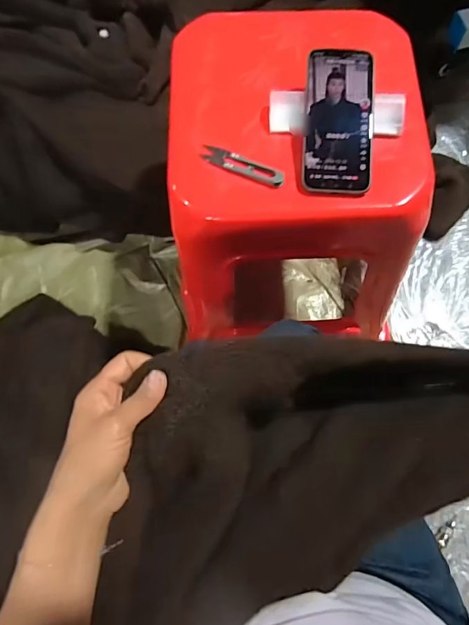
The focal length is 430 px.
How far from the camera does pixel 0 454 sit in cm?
79.8

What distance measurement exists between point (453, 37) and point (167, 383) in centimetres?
116.3

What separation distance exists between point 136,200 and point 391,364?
71.0cm

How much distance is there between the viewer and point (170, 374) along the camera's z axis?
1.169ft

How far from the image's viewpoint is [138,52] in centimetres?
79.4

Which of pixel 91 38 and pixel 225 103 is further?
pixel 91 38

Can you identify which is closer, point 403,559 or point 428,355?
point 428,355

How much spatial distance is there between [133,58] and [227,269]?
0.486m

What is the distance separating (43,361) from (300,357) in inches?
26.23

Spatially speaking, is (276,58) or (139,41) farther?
(139,41)

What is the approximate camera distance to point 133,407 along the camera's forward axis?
344mm

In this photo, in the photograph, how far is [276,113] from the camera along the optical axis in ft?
1.592

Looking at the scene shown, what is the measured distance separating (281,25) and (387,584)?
0.666 m

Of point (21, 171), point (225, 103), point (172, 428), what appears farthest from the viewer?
point (21, 171)

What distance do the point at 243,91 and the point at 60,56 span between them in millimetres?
434

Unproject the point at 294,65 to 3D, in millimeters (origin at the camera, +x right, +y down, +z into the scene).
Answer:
(78, -306, 523)

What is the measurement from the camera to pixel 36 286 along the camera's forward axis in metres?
1.012

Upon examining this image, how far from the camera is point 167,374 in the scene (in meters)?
0.357

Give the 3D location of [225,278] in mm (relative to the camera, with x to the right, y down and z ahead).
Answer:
(-7, -46, 587)

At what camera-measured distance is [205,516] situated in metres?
0.385

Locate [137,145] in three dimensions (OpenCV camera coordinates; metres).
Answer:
(-0.183, -0.330, 0.871)

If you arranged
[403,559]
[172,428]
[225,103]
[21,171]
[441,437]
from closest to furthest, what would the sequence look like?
1. [172,428]
2. [441,437]
3. [403,559]
4. [225,103]
5. [21,171]

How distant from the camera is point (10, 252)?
104.4 centimetres
